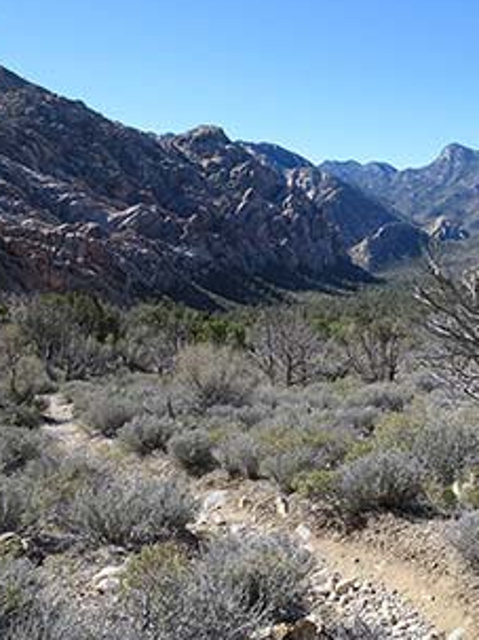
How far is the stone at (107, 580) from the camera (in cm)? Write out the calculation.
Edges: (93, 590), (123, 567)
True span ≈ 32.9 cm
Span in pixels = √((123 − 93)² + (590 − 567)²) = 38 px
Focal length ≈ 670 px
Distance = focal length × true span ÷ span in pixels = 670 × 32.9 ÷ 38 = 580.1 cm
